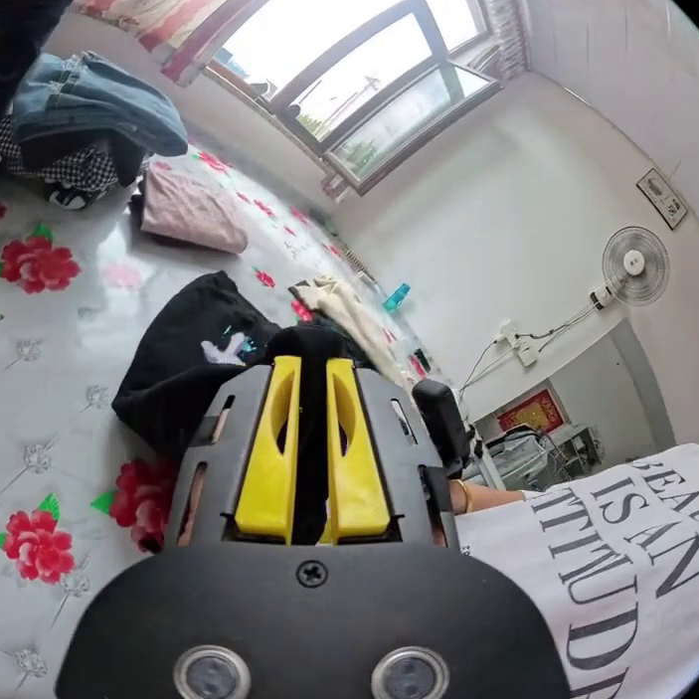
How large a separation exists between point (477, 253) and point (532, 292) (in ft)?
2.243

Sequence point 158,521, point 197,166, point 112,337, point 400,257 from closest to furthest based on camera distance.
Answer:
point 158,521
point 112,337
point 197,166
point 400,257

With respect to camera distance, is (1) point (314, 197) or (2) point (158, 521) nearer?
(2) point (158, 521)

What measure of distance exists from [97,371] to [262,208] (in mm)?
1815

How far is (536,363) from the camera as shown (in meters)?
2.478

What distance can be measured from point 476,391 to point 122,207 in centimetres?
312.5

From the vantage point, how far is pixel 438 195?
9.076ft

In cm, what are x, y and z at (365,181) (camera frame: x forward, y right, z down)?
(264.0, 20.0, -175.1)

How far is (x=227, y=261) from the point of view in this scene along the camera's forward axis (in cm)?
102.8

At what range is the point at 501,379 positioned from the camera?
2.658 meters

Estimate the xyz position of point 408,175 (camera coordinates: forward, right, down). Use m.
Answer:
(2.874, 0.718, -2.004)

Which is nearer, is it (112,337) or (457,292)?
(112,337)

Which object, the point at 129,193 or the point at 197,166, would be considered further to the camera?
the point at 197,166

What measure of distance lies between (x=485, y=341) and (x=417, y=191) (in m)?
1.805

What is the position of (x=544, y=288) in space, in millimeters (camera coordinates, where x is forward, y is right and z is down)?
(2387, 1939, -602)

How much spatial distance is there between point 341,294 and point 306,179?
201.4cm

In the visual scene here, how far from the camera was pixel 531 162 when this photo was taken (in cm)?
224.4

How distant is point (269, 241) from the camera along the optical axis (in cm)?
155.0

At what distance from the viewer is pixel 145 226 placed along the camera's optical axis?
660 millimetres

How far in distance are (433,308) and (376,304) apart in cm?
65.7

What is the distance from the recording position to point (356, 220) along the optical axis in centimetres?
323.4

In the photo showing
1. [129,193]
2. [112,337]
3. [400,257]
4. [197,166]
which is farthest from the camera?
[400,257]

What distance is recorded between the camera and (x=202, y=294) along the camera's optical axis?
730mm
